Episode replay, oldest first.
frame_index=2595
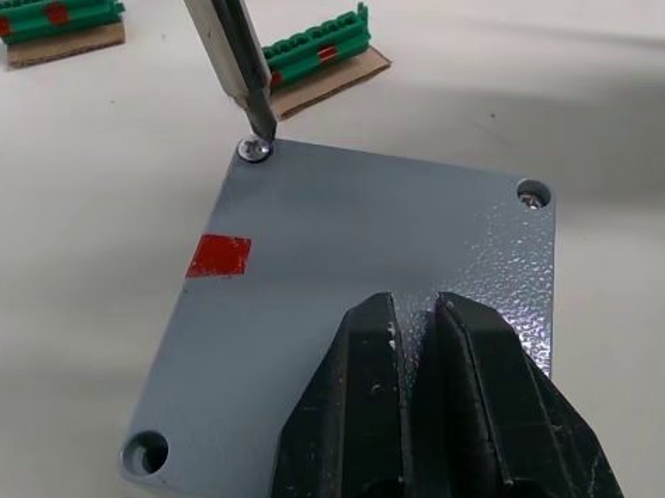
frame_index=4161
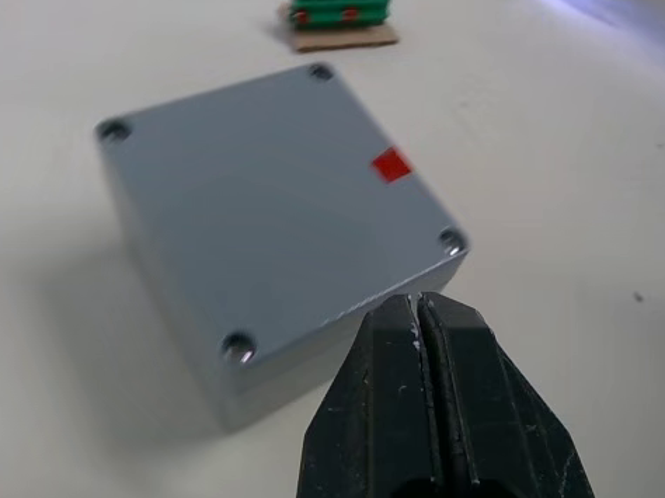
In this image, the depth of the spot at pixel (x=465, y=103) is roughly 24.8 centimetres.
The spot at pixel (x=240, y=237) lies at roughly 13.1 centimetres from the camera.
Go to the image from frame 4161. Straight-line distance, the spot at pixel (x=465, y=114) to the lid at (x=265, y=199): 13.8 centimetres.
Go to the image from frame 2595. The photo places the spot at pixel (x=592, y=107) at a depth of 19.9 centimetres.
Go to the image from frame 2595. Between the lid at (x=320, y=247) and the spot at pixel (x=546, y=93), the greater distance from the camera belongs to the spot at pixel (x=546, y=93).
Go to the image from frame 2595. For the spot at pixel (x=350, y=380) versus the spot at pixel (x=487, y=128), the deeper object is the spot at pixel (x=487, y=128).
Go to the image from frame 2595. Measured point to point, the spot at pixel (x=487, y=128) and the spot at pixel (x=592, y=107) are 4.2 centimetres apart.
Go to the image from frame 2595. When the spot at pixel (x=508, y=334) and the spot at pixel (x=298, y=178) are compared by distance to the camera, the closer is the spot at pixel (x=508, y=334).
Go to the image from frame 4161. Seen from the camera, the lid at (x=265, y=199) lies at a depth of 13.9 centimetres.
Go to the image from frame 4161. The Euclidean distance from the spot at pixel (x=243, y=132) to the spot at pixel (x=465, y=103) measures 13.4 centimetres.
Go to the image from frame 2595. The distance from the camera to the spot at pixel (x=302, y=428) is 6.8 centimetres.
